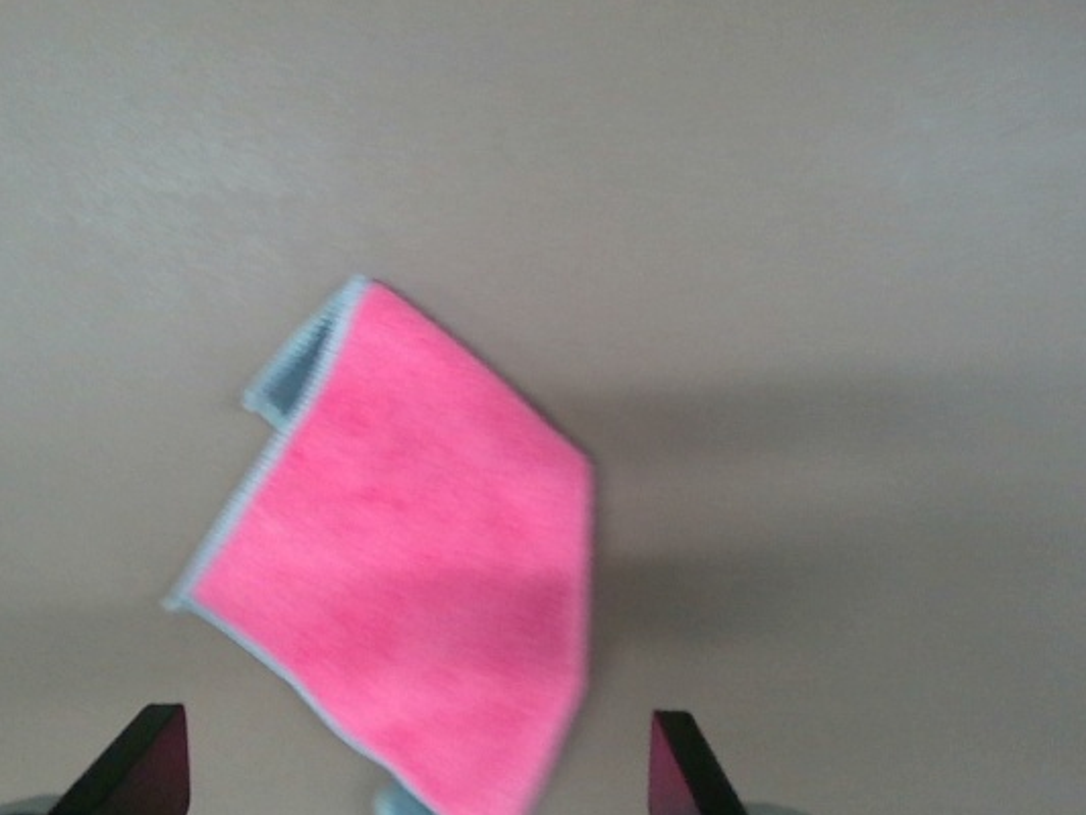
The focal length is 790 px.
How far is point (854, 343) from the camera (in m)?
0.306
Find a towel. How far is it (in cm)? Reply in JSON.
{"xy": [398, 557], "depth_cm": 31.8}
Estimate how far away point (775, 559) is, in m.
0.322
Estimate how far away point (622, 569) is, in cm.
32.5
